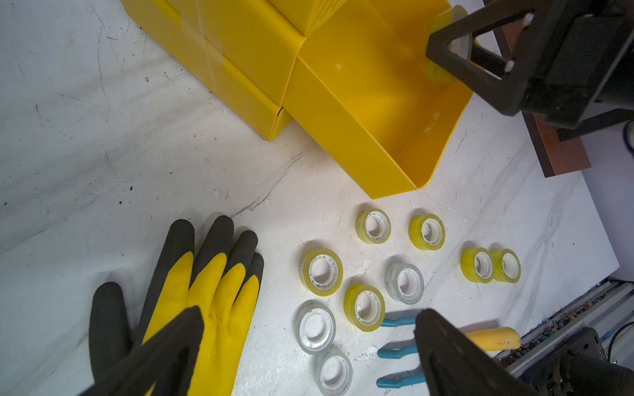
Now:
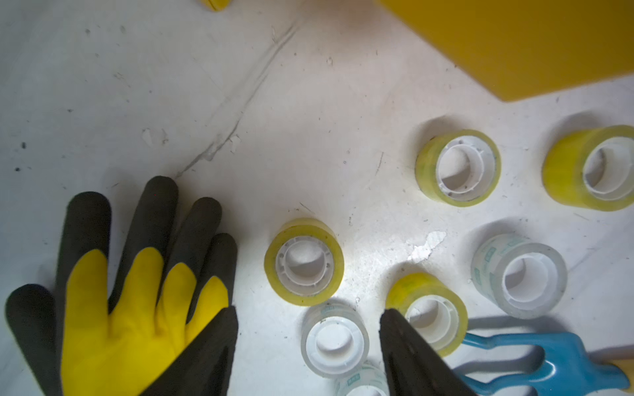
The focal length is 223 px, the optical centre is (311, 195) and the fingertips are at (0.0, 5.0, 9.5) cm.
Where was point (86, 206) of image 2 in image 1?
[183, 226]
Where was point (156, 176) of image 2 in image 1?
[222, 215]
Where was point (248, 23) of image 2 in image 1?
[280, 148]
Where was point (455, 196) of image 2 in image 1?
[374, 239]
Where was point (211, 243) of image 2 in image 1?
[254, 254]
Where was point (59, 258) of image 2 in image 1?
[160, 256]
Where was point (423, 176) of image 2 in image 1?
[359, 229]
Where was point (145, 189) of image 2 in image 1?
[215, 222]
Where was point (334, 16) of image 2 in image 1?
[319, 152]
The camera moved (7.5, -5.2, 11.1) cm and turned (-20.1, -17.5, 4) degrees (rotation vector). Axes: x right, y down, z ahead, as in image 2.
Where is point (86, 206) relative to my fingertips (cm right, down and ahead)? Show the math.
Match in image 1: (183, 226)
Lens distortion: small
With the camera's turn undone = (183, 226) rotated by (20.1, 17.5, -4) degrees = (262, 153)
Parallax in x = 262 - 86 = 176 px
Pixels from centre = 262 - 311 = -49 px
Depth = (focal length * move right - pixels from centre * move ahead) / parallax = (223 * 7.5 - (-49) * 11.1) / 176 = (1672.5 - (-543.9)) / 176 = 2216.4 / 176 = 12.6 cm
Right of the camera = (x - centre x) * depth / focal length = (86 - 311) * 12.6 / 223 = -12.7 cm
Down from the camera = (y - centre y) * depth / focal length = (206 - 195) * 12.6 / 223 = 0.6 cm
From the fingertips = (right, down, depth) - fingertips = (-12.7, 0.6, 12.6) - (0.0, 5.0, 9.5) = (-12.7, -4.4, 3.1) cm
If I closed now, would that point be between the fingertips? no
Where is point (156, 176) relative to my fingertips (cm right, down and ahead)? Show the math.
Match in image 1: (222, 215)
Lens distortion: small
With the camera's turn undone = (222, 215) rotated by (20.1, 17.5, -4) degrees = (292, 140)
Parallax in x = 292 - 156 = 136 px
Pixels from centre = 292 - 311 = -19 px
Depth = (focal length * move right - pixels from centre * move ahead) / parallax = (223 * 7.5 - (-19) * 11.1) / 136 = (1672.5 - (-210.9)) / 136 = 1883.4 / 136 = 13.8 cm
Right of the camera = (x - centre x) * depth / focal length = (156 - 311) * 13.8 / 223 = -9.6 cm
Down from the camera = (y - centre y) * depth / focal length = (176 - 195) * 13.8 / 223 = -1.2 cm
From the fingertips = (right, down, depth) - fingertips = (-9.6, -1.2, 13.8) - (0.0, 5.0, 9.5) = (-9.6, -6.2, 4.3) cm
If I closed now, would that point be between the fingertips? no
